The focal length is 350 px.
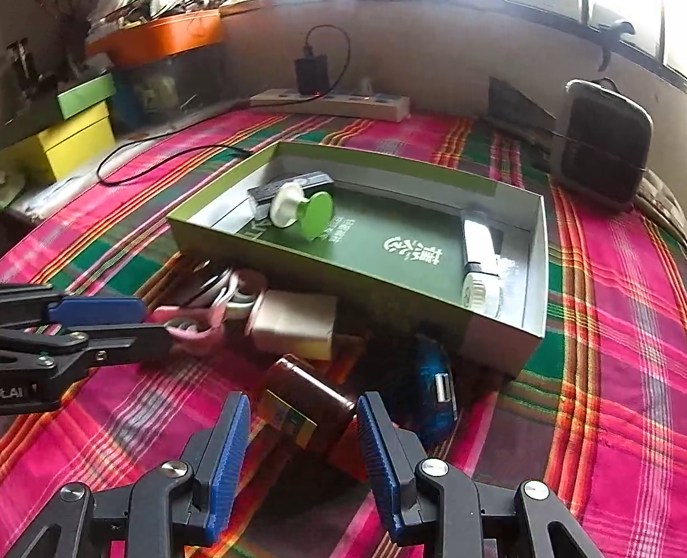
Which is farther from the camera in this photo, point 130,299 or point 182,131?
point 182,131

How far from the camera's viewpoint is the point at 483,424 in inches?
5.79

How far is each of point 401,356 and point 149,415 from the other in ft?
0.44

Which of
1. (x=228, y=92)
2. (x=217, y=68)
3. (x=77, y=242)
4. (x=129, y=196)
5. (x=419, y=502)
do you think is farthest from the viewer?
(x=228, y=92)

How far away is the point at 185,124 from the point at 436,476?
2.097 ft

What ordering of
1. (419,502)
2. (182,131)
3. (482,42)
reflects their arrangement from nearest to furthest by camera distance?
(419,502) < (482,42) < (182,131)

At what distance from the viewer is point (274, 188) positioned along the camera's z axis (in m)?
0.26

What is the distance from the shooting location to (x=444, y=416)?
0.423 ft

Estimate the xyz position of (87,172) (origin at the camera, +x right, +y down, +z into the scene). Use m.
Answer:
(-0.384, -0.178, 0.413)

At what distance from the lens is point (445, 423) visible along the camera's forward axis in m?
0.13

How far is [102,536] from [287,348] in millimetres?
123

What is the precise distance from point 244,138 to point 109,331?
1.215 feet

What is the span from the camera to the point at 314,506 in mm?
120

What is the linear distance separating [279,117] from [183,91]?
0.795ft

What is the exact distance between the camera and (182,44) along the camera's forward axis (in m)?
0.47

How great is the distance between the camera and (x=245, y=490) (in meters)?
0.12

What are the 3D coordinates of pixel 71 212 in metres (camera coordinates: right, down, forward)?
(-0.321, -0.091, 0.321)

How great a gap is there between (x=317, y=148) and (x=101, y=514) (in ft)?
1.00

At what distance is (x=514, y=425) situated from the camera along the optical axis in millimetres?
145

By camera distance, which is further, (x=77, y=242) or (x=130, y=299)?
(x=77, y=242)

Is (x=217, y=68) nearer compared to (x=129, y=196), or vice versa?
(x=129, y=196)

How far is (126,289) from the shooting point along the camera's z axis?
21.7 cm

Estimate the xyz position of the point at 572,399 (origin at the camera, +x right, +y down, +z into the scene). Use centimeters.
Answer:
(12.8, 6.0, 15.2)
